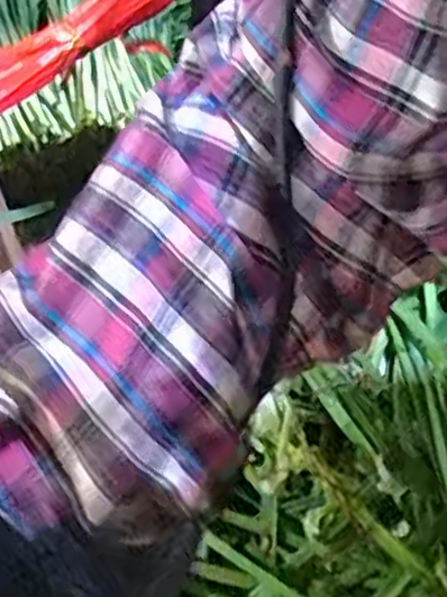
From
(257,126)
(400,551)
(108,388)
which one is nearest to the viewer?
(108,388)

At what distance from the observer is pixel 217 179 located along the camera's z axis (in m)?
0.255

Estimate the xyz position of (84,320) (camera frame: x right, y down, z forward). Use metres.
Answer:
(-0.041, 0.007, 0.246)

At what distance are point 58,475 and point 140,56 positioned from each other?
606mm

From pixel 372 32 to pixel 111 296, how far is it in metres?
0.108

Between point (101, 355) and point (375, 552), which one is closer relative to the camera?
point (101, 355)

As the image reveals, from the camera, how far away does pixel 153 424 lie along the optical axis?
0.242 m

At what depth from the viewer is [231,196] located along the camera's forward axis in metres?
0.256

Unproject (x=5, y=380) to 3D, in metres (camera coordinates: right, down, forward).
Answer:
(-0.063, 0.023, 0.237)

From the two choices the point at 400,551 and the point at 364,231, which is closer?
the point at 364,231

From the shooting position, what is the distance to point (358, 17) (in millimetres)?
235

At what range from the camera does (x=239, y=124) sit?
25.8 cm

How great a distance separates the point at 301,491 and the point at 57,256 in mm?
209

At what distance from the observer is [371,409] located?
0.414 metres

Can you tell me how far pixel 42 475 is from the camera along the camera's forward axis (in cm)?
24.0

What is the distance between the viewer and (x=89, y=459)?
23.4cm

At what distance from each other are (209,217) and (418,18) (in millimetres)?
82

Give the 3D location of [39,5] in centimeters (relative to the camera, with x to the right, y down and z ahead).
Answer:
(-17.0, -27.0, 73.7)

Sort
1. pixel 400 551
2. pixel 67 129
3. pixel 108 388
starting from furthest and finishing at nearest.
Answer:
pixel 67 129 → pixel 400 551 → pixel 108 388

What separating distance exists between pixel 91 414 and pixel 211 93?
0.107m

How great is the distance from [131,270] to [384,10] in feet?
0.344

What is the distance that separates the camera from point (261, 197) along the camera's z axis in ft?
0.850
